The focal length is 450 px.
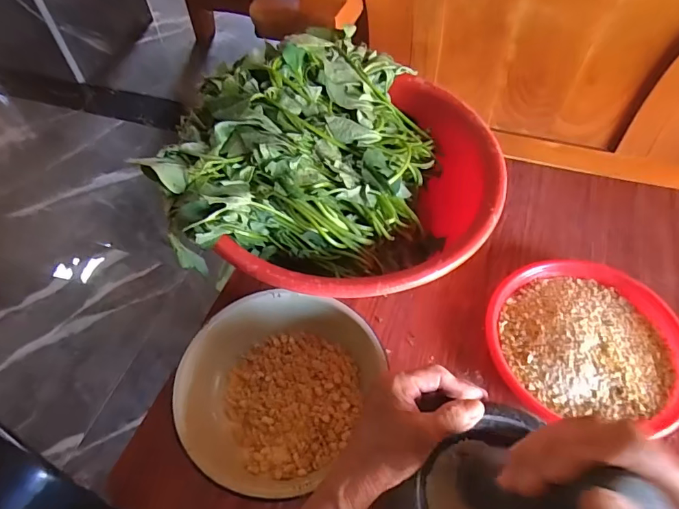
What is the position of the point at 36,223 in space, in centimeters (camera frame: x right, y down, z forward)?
(-72.6, -7.3, 108.2)

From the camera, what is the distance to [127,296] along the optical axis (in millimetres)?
1015

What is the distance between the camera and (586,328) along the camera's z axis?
1.568ft

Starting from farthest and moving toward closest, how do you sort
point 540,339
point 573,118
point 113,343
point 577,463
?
point 113,343 > point 573,118 > point 540,339 > point 577,463

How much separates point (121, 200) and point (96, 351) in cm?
43.0

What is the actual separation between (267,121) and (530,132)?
1.894 feet

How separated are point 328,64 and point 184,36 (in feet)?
4.446

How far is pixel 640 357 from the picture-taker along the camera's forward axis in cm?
46.5

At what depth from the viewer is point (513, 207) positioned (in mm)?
607

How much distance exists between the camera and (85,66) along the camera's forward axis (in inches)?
60.82

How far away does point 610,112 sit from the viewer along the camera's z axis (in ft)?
2.545

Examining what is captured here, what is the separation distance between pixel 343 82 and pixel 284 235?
212 mm

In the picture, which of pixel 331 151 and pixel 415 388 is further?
pixel 331 151

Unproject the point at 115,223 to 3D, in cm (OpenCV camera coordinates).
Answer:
(-57.4, -7.8, 115.7)

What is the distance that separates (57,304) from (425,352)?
2.813 ft

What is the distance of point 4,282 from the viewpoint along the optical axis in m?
1.006

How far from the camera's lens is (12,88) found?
4.511 ft

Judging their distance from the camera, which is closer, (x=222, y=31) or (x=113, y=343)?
(x=113, y=343)

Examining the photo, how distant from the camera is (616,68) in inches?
28.78

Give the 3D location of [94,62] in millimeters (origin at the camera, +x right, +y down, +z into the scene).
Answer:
(-845, -665, 1559)

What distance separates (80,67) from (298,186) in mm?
1493

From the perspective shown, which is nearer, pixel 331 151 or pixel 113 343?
pixel 331 151

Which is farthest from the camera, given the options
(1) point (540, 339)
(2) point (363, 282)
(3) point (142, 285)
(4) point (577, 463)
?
(3) point (142, 285)
